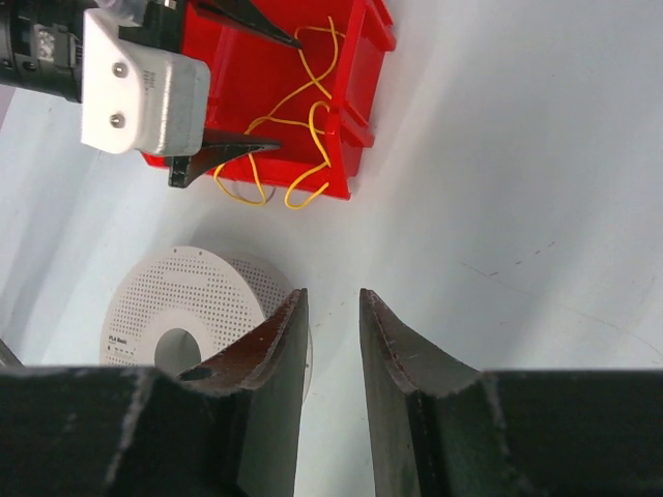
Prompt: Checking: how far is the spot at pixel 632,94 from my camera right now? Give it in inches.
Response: 11.2 inches

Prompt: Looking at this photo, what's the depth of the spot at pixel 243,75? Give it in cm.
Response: 37.4 centimetres

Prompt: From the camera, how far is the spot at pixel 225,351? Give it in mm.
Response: 91 millimetres

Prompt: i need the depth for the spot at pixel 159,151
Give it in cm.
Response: 16.7 centimetres

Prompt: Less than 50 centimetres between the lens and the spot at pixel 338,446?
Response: yes

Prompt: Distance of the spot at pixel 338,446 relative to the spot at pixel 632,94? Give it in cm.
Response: 35.6 centimetres

